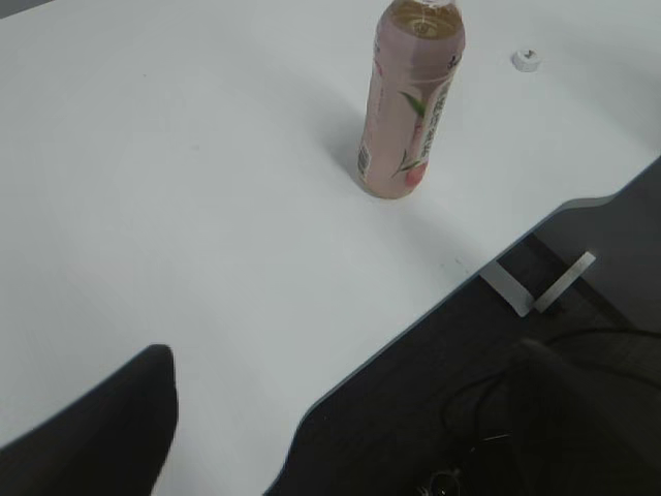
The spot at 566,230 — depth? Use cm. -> Approximately 118.1 centimeters.
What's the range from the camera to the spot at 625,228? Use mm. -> Approximately 1042 millimeters.
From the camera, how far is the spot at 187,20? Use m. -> Approximately 0.597 meters.
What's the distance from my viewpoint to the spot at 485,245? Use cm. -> Approximately 46.5 centimeters.
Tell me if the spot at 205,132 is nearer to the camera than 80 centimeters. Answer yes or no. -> Yes.
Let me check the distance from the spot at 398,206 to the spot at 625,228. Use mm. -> Approximately 779 millimeters.
